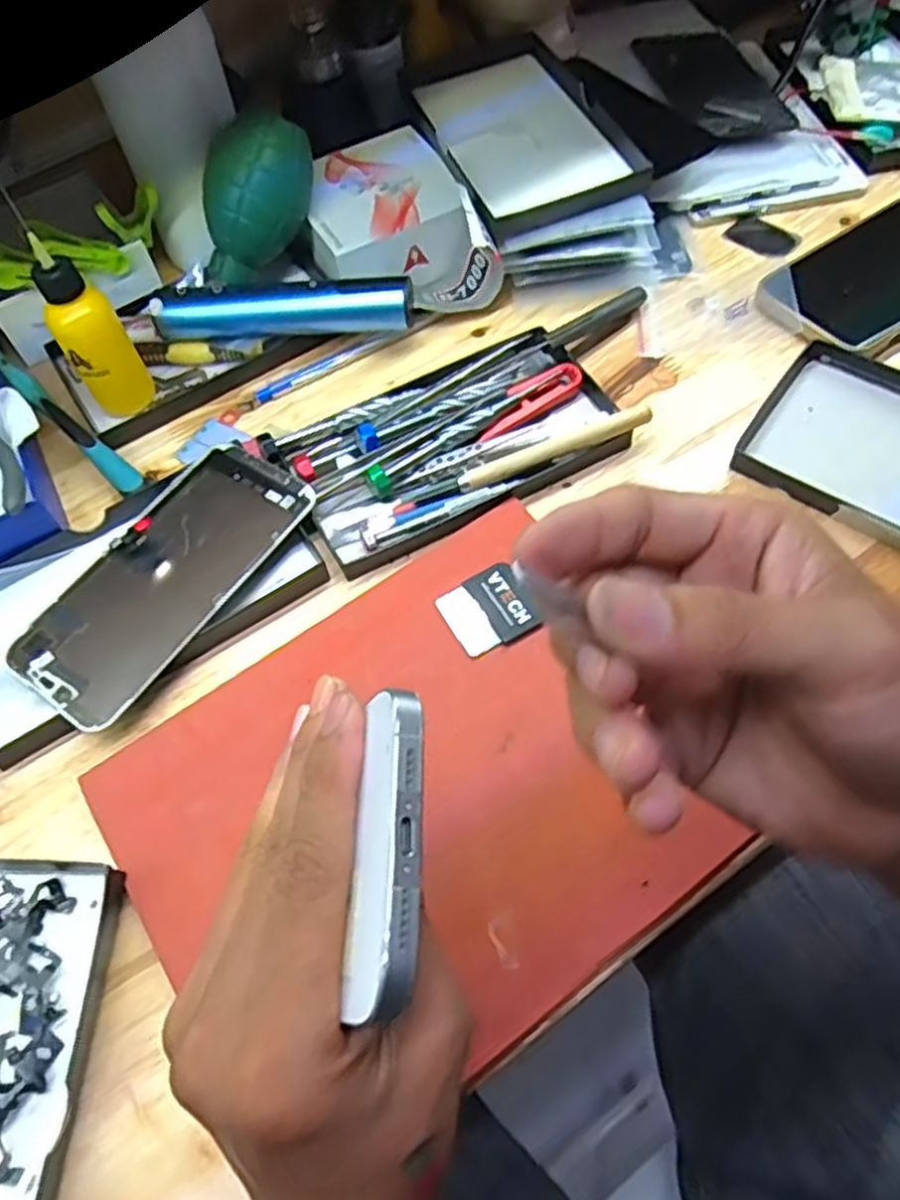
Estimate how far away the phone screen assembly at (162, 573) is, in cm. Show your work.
Opposite edges: (273, 463), (48, 704)
Physical size ≈ 16.4 cm
Size in pixels = √((273 - 48)² + (704 - 463)²) = 330 px
Focal length ≈ 770 px
Depth = focal length × physical size / size in pixels = 770 × 16.4 / 330 = 38.3 cm
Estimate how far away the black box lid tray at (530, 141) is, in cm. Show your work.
Opposite edges: (472, 49), (576, 214)
Physical size ≈ 12.8 cm
Size in pixels = √((576 - 472)² + (214 - 49)²) = 195 px
Depth = focal length × physical size / size in pixels = 770 × 12.8 / 195 = 50.5 cm
